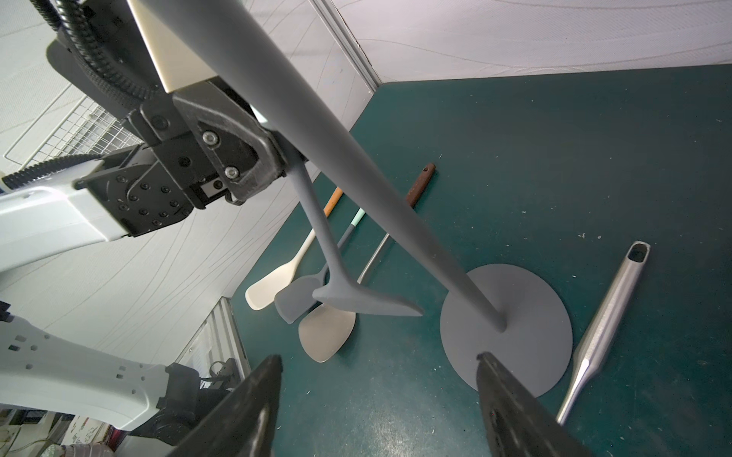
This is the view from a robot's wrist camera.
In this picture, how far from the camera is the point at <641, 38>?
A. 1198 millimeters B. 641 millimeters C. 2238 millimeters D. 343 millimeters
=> D.
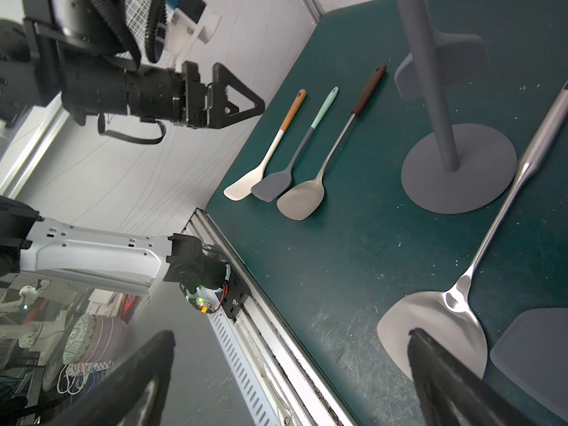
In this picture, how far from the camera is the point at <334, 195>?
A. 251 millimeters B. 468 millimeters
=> B.
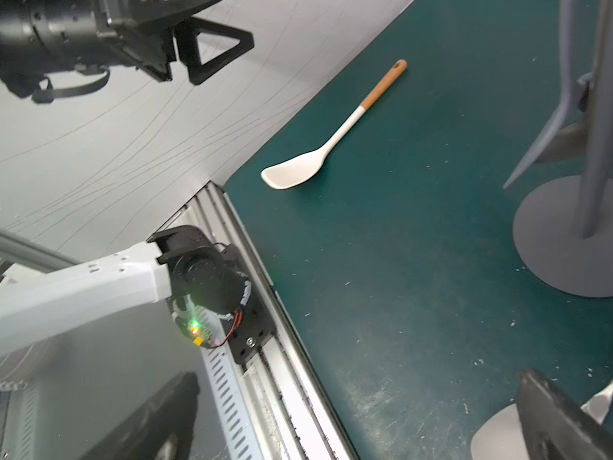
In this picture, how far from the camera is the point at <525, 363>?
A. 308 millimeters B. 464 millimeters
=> A.
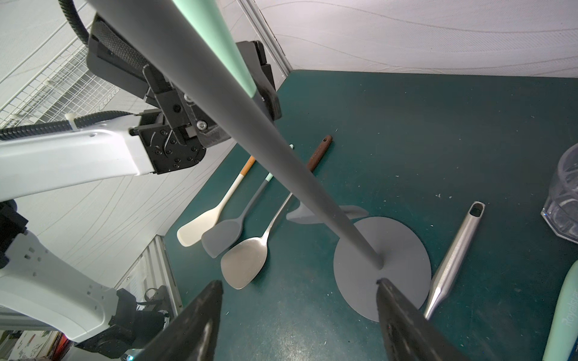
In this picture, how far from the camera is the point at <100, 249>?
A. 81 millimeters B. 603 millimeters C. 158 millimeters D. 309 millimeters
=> B.
